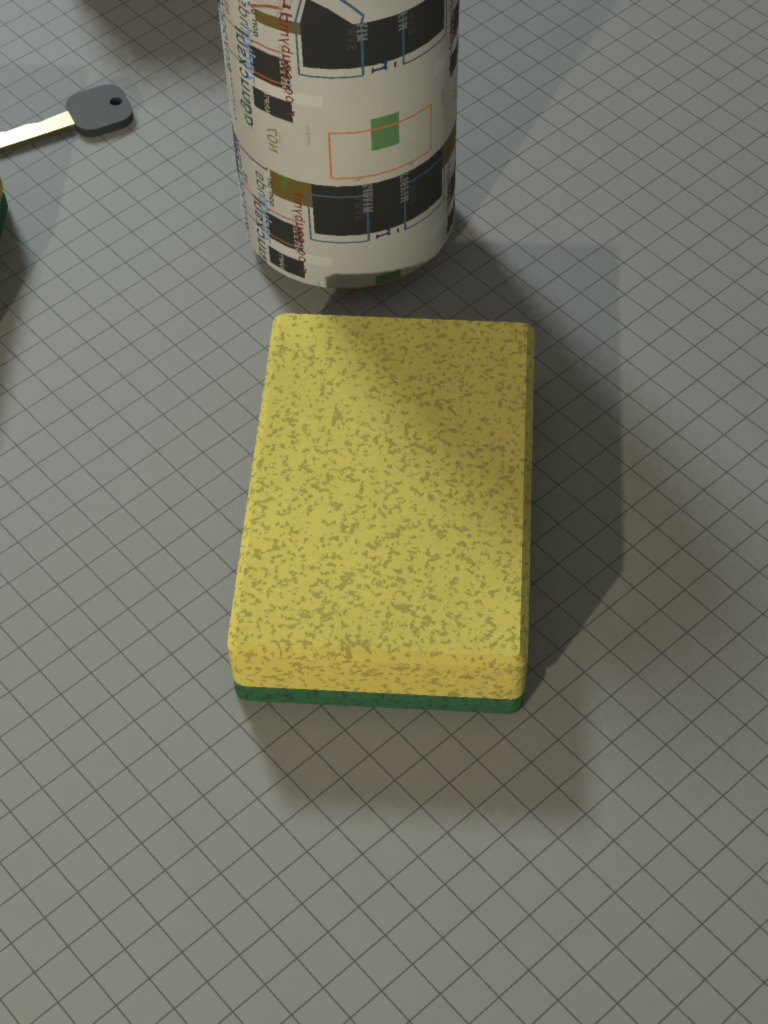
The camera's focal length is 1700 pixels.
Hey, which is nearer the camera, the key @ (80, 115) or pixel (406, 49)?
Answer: pixel (406, 49)
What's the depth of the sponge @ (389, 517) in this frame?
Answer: 41.5 cm
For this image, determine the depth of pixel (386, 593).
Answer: 40.2 cm
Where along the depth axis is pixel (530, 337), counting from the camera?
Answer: 45.1 cm
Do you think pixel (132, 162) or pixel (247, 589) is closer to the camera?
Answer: pixel (247, 589)
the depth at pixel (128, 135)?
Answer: 53.5 cm
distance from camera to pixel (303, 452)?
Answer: 42.8 cm
